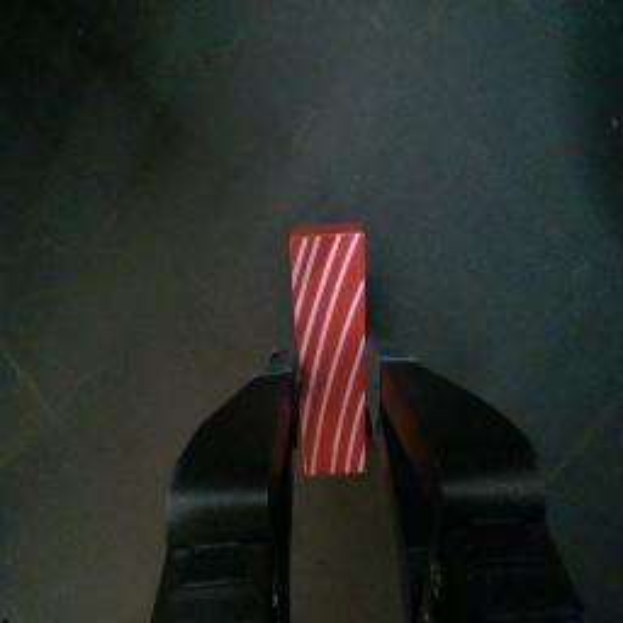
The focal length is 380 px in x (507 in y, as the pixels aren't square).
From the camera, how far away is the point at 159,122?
0.170 meters

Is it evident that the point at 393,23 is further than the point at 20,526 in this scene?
No

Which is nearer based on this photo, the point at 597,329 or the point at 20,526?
the point at 597,329

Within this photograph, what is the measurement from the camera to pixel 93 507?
197 millimetres

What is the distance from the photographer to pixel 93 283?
0.603 ft

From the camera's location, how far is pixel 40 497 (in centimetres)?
20.2

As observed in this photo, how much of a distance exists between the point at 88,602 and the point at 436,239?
0.228 metres

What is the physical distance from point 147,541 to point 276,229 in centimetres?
13.8

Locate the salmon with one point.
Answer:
[329,349]

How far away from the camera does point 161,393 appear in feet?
0.602

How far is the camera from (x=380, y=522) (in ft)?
0.577

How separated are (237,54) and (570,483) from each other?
19.8 cm

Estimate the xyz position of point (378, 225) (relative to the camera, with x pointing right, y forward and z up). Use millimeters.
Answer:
(27, 162, 27)

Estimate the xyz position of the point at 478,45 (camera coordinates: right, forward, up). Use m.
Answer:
(0.065, 0.149, 0.078)

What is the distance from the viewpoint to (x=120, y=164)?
175 millimetres

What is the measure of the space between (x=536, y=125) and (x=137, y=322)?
185 mm

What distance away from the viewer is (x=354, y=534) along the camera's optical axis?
0.585 ft
